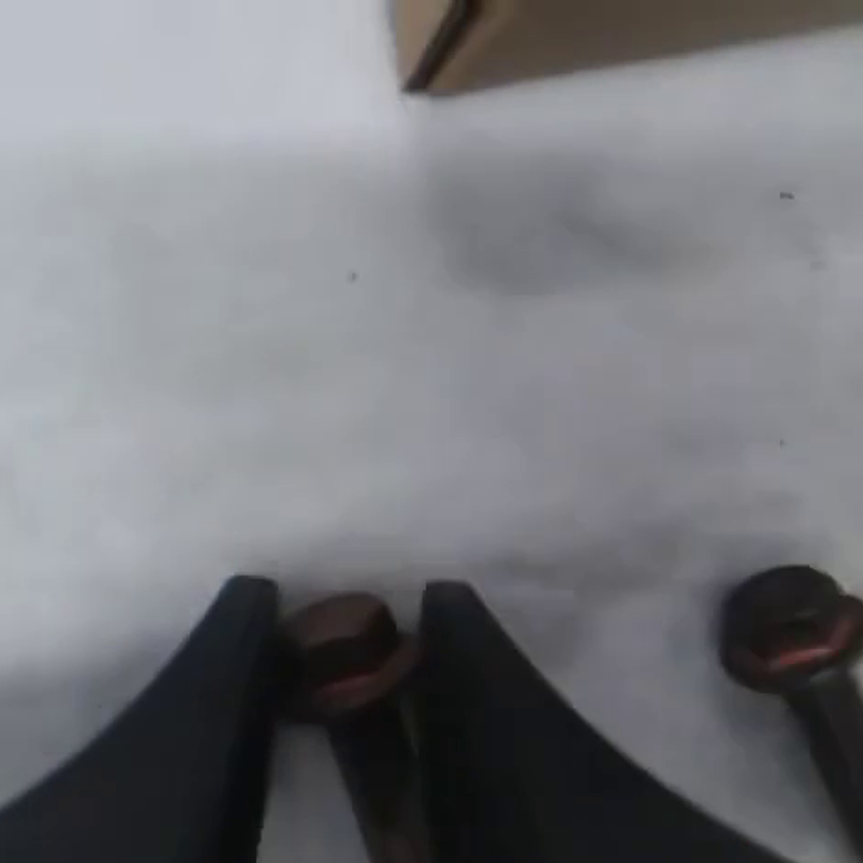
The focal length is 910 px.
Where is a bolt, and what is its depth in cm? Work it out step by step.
Location: (351, 659)
Edges: (347, 594), (362, 833)
Size in pixels = √((362 − 347)² + (833 − 594)²) = 239 px
Real size ≈ 3.0 cm
Depth = focal length × real size ÷ size in pixels = 910 × 3.0 ÷ 239 = 11.4 cm
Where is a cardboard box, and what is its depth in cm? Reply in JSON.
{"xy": [458, 45], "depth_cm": 11.3}
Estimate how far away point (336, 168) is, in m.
0.12
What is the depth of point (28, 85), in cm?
11.9
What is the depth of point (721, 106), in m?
0.13
